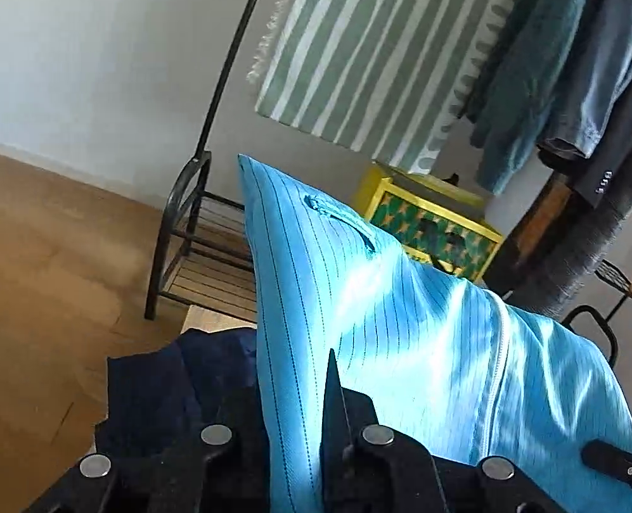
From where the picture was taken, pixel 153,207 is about 124 cm away.
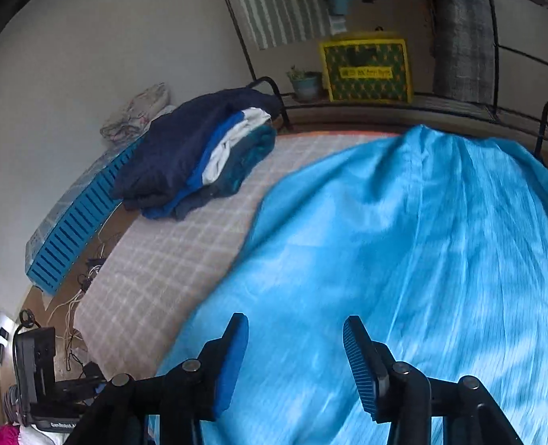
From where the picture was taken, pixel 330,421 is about 15 cm away.
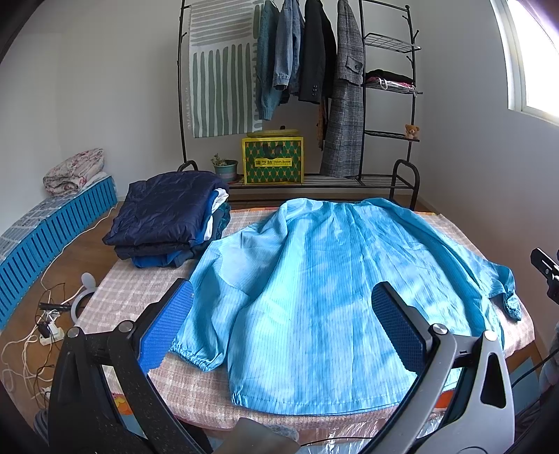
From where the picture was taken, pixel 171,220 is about 49 cm away.
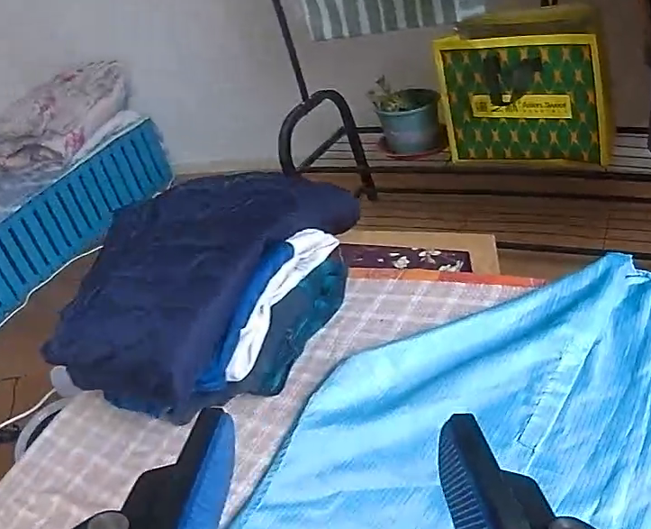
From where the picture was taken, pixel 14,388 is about 137 cm away.
